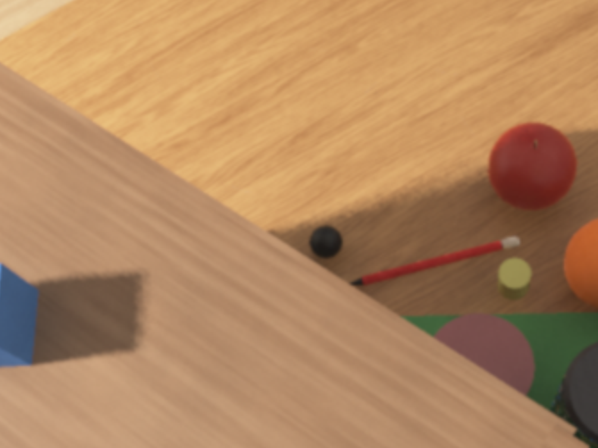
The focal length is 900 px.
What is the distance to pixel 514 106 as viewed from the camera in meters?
0.788

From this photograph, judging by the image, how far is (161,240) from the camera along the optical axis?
1.403 ft

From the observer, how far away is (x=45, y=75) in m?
0.885

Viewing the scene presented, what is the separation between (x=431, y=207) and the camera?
30.09 inches

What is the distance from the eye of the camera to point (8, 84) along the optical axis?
1.565 feet

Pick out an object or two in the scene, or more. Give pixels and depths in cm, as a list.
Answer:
- pen (436, 261): 73.6 cm

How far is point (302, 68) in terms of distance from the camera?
0.840 m

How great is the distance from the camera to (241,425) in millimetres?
386

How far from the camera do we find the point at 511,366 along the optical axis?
0.695 meters
